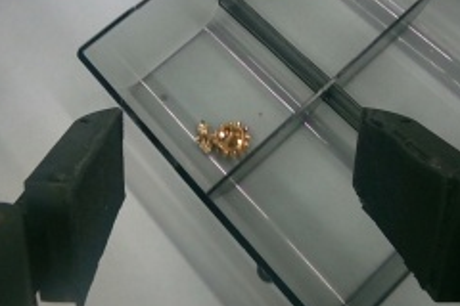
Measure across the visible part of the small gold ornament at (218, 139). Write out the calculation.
Real span ≈ 2.1 cm
Endpoints: (196, 139), (250, 139)
Span in pixels = 250 - 196 = 54 px
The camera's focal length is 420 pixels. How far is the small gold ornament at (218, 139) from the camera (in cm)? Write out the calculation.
Depth = focal length * real span / span in pixels = 420 * 2.1 / 54 = 16.3 cm
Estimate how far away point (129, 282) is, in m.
0.156
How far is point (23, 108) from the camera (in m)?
0.182
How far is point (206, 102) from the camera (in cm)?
17.4
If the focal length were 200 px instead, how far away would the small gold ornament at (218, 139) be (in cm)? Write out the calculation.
Depth = focal length * real span / span in pixels = 200 * 2.1 / 54 = 7.8 cm
